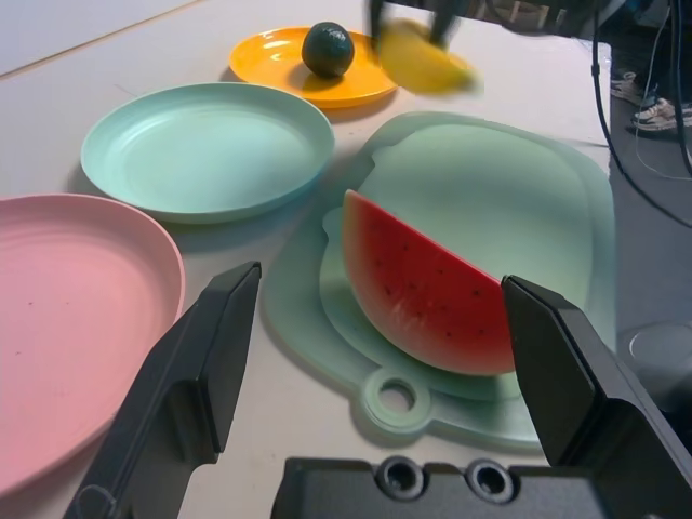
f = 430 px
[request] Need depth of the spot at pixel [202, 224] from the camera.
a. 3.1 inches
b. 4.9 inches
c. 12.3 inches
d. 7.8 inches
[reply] c
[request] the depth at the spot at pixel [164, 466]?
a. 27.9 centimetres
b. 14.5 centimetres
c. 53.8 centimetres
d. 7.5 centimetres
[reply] d
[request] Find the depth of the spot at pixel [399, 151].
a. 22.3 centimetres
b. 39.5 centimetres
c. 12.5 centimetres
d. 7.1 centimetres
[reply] b
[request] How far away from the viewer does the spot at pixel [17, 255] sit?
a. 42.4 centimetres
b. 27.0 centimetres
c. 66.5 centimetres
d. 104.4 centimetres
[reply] b
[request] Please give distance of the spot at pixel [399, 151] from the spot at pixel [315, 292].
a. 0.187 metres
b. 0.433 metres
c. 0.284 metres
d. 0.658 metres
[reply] a
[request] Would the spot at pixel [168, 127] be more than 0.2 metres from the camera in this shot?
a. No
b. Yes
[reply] b
